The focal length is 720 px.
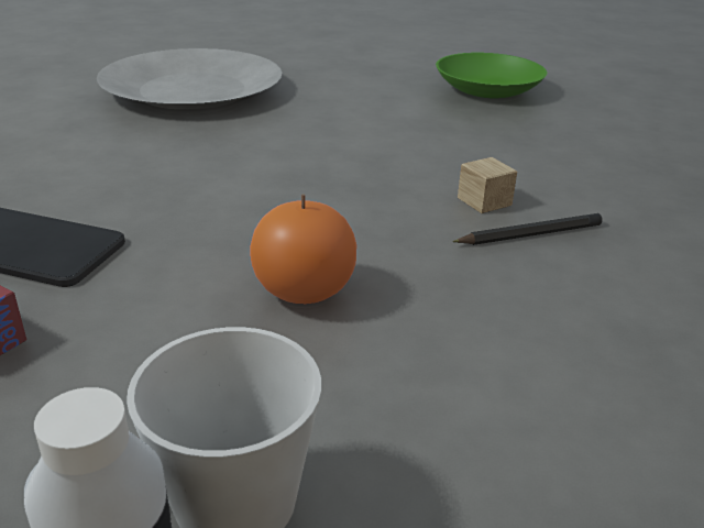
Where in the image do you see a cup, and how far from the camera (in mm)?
[228,411], 370 mm

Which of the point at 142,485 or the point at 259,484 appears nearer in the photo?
the point at 142,485

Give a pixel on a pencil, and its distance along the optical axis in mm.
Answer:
[530, 229], 594 mm

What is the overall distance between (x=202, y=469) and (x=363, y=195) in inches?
15.81

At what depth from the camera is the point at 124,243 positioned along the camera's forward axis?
0.572 meters

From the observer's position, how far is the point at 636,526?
354mm

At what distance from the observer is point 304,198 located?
1.571 ft

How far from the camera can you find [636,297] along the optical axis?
52.6 centimetres

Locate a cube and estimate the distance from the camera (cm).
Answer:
[486, 185], 61.7 cm

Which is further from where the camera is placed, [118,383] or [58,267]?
[58,267]

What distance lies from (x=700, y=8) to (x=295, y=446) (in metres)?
1.411

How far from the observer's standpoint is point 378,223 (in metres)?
0.612

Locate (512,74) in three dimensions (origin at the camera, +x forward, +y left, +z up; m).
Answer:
(0.951, -0.212, 0.251)

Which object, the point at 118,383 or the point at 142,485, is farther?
the point at 118,383

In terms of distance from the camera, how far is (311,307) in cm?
50.4

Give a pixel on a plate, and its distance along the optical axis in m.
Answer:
[189,77], 0.924 m

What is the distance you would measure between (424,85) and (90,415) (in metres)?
0.764

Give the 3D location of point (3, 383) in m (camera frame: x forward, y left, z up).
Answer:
(0.429, 0.208, -0.071)

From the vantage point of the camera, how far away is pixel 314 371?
32.9 centimetres

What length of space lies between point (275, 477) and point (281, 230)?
19.9 cm

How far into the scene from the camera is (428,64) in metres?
1.018
